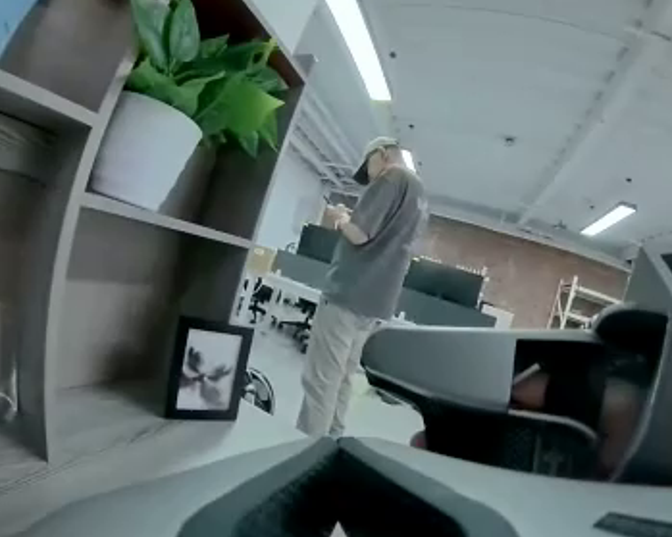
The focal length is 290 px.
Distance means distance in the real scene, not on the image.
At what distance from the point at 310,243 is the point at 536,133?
2512 mm

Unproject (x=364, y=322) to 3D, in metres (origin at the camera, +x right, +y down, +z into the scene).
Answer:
(0.122, 0.227, 1.202)

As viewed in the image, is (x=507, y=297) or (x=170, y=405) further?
(x=507, y=297)

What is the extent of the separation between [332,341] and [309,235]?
1.70 metres

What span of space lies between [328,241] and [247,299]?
1042 mm

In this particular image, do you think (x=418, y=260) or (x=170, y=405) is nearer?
(x=170, y=405)

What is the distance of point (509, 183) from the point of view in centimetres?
362.6

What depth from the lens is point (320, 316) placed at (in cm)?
120.7

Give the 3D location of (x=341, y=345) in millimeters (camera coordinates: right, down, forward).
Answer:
(24, 319, 1173)

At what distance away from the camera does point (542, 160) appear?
9.250ft

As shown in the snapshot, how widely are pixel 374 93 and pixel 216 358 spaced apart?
94.78 inches

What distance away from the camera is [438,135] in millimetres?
3200

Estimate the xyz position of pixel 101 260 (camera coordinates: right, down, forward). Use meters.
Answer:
(-0.320, -0.014, 0.334)

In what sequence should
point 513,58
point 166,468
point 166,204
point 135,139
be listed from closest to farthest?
point 135,139 < point 166,468 < point 166,204 < point 513,58

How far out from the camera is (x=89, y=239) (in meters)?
0.31

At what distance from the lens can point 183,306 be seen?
0.46m

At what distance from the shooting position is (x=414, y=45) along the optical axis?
1.99 m

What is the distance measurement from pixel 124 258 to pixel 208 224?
5.63 inches

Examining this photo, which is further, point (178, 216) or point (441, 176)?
point (441, 176)

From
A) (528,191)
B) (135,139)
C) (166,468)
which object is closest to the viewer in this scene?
(135,139)

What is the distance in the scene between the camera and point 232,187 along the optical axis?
444mm

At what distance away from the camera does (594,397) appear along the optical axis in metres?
0.07

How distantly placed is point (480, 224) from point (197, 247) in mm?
4880
